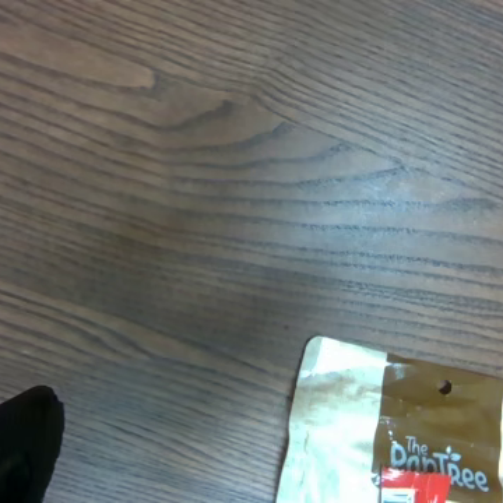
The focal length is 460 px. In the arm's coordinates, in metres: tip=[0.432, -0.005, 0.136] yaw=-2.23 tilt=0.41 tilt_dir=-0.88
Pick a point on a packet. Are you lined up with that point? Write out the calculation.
Packet: at (398, 412)
Going straight down, the gripper lands at: (269, 300)
Error right in the picture ≈ 0.071 m
Error up in the picture ≈ -0.062 m
Picture right, in the arm's axes = (cos(yaw), sin(yaw)) = (cos(-2.23), sin(-2.23)) = (-0.612, -0.790)
Picture up, in the arm's axes = (-sin(yaw), cos(yaw)) = (0.790, -0.612)
Move = error right * picture right + error up * picture up = 0.071 * (-0.612, -0.790) + (-0.062) * (0.790, -0.612) = (-0.092, -0.018) m
Goal = tip + move = (0.432, -0.005) + (-0.092, -0.018) = (0.340, -0.023) m
Distance to move = sqrt((-0.092)^2 + (-0.018)^2) = 0.094 m
Lined up (within 0.02 m)? 0.094 >= 0.02, so no
